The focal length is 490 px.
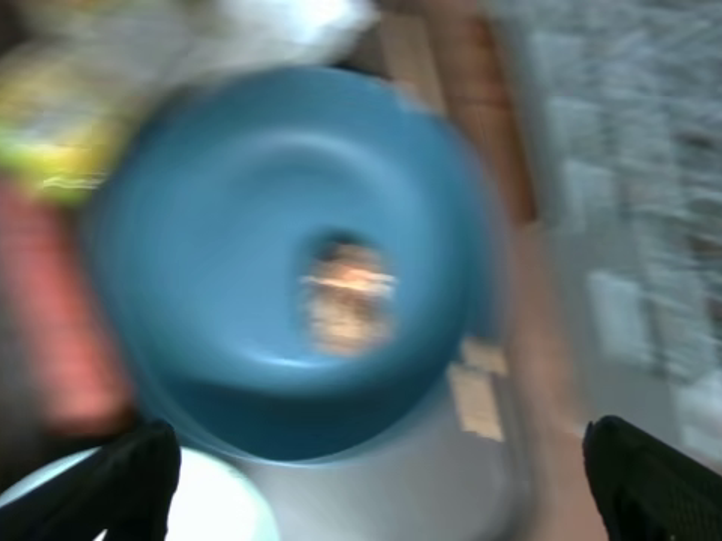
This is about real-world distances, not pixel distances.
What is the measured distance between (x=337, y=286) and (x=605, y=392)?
7.75 inches

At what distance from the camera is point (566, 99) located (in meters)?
0.294

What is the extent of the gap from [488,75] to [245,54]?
0.544 feet

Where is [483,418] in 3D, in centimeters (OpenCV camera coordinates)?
(8.2, 9.9, 32.3)

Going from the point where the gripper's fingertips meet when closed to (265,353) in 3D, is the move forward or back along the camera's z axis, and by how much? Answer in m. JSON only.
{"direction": "forward", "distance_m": 0.189}

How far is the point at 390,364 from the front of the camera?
11.65 inches

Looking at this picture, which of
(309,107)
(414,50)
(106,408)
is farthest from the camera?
(414,50)

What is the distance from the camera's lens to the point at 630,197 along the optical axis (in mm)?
272

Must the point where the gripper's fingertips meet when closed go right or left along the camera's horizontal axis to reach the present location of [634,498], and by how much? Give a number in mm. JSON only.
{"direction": "right", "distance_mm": 41}

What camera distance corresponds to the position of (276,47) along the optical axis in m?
0.258

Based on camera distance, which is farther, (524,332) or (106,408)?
(524,332)

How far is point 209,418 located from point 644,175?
0.269m

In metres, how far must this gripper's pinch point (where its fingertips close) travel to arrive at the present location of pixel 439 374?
0.194

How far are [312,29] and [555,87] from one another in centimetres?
15.3

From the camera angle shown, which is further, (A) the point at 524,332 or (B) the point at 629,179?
(A) the point at 524,332

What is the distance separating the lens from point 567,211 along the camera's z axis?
0.314 m

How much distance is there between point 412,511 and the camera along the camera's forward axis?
0.309 metres

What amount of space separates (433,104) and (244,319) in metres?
0.181

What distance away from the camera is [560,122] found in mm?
300

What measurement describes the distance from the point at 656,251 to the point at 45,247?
12.73 inches

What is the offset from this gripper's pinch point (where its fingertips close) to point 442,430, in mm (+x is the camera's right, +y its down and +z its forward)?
(50, 70, 220)

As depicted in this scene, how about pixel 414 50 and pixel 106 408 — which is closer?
pixel 106 408

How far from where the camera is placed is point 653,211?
0.853 feet

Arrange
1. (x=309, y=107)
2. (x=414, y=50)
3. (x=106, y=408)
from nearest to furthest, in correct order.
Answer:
(x=106, y=408) → (x=309, y=107) → (x=414, y=50)

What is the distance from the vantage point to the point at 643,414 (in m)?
0.298

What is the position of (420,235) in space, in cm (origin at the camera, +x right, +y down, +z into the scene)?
(3.6, -2.1, 29.5)

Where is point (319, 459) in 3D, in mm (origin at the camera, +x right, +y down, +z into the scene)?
(-21, 99, 256)
